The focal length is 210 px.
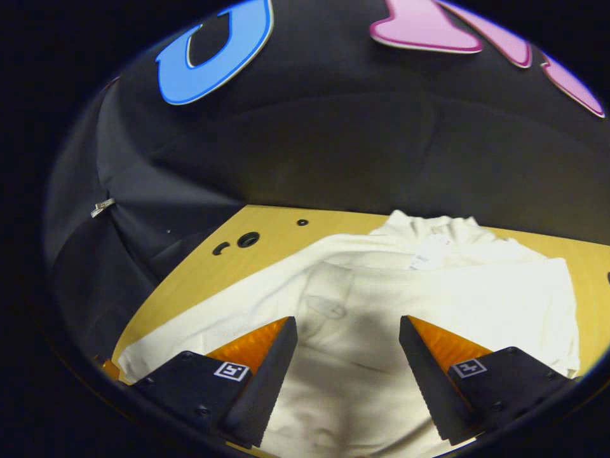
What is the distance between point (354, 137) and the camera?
27.0cm

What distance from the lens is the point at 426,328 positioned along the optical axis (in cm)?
10.0

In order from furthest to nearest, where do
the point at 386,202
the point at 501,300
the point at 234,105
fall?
the point at 386,202 > the point at 234,105 > the point at 501,300

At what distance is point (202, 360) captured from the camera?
0.072 metres

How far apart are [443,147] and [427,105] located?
0.241ft

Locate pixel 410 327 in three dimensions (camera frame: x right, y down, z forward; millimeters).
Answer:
(69, 77, 111)

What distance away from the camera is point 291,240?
1.306 feet

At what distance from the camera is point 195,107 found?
0.811 ft

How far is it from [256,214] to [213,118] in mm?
289

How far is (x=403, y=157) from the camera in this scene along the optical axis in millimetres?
261

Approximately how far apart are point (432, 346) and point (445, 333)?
0.059 feet

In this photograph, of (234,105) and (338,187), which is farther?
(338,187)

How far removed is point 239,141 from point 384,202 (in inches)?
11.39

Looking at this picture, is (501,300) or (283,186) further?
(283,186)

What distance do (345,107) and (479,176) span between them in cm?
23.4

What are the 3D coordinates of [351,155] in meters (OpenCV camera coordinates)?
(0.070, -0.133, 0.299)

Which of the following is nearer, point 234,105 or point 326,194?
point 234,105

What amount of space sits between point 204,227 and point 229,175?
19.5 cm

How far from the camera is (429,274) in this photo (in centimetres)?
21.1

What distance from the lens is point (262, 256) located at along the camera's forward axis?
38.3cm

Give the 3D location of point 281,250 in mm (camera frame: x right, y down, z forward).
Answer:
(-46, 45, 383)

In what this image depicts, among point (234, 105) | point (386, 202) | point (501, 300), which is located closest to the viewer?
point (501, 300)

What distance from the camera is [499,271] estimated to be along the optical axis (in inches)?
6.66
